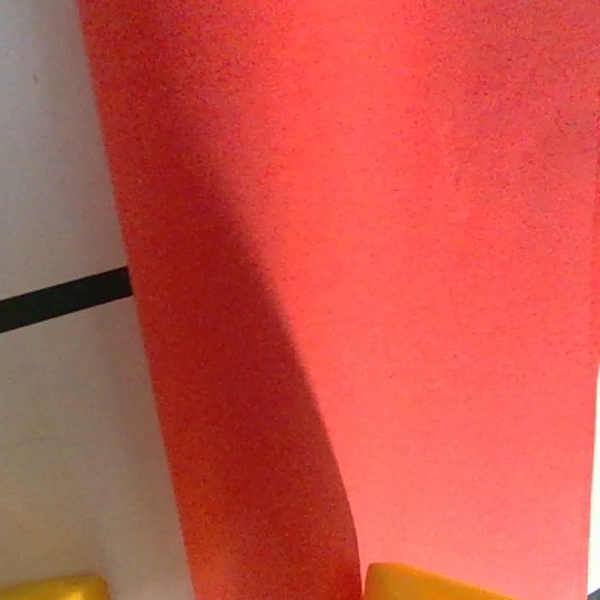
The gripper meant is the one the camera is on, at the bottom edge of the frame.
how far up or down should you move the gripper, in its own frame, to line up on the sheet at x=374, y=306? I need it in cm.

up: 4

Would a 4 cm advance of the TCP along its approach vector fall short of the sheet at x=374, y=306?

No

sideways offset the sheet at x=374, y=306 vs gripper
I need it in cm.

right: 2

